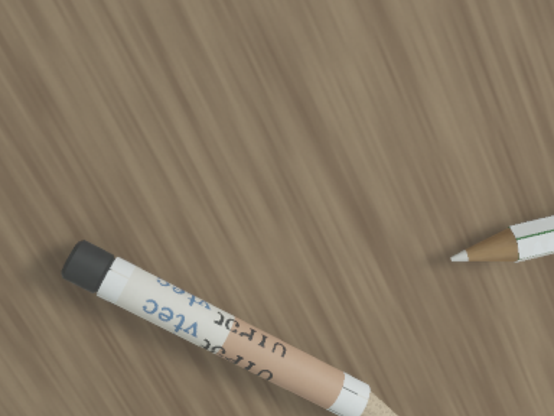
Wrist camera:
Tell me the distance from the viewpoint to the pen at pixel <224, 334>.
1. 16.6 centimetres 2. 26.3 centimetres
1
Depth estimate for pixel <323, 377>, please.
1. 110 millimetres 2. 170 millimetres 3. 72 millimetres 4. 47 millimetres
2
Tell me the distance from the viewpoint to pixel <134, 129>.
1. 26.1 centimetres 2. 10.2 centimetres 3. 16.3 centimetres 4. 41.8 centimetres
3
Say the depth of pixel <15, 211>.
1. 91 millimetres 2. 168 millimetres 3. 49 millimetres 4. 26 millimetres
2
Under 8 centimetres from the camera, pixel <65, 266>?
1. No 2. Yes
1
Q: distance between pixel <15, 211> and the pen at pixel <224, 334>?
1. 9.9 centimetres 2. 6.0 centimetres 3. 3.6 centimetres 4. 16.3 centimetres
2
